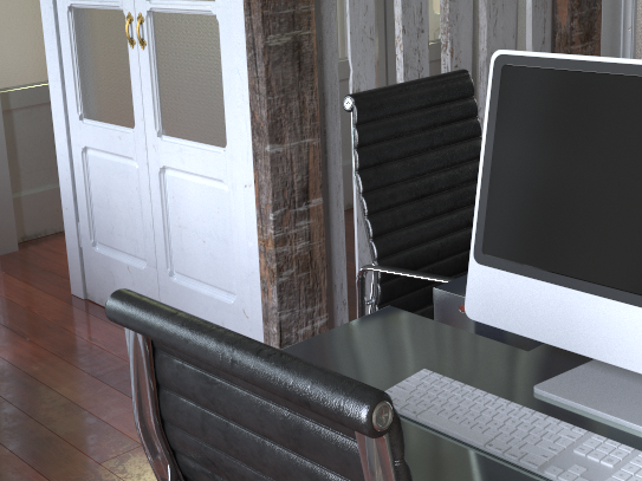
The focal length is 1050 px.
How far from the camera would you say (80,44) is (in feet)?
12.1

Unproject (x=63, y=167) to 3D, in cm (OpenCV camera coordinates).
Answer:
(-99, -28, 394)

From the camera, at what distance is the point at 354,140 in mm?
2383

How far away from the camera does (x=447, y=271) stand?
255 cm

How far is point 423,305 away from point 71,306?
6.28 ft

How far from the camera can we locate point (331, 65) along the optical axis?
2748mm

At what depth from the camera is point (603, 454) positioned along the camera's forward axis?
1384 millimetres

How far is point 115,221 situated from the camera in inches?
149

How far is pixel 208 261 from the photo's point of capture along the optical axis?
3.42 m

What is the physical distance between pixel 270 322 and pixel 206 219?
70cm

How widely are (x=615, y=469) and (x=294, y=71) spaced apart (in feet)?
4.91

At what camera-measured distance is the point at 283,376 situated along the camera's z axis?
101cm

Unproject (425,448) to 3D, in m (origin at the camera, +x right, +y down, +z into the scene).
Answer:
(0.14, 0.28, 1.44)

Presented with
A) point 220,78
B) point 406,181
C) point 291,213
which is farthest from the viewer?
point 220,78

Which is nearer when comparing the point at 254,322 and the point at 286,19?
the point at 286,19

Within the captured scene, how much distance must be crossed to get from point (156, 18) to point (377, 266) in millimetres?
1406

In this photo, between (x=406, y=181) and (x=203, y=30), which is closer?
(x=406, y=181)

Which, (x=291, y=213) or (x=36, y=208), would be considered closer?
(x=291, y=213)

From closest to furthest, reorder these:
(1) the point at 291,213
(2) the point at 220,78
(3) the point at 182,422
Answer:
(3) the point at 182,422
(1) the point at 291,213
(2) the point at 220,78

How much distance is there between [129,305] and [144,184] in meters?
2.43

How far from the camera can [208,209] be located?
335cm

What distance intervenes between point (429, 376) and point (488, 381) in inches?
3.6

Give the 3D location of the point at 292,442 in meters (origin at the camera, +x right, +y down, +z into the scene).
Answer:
(-0.03, 0.21, 1.09)
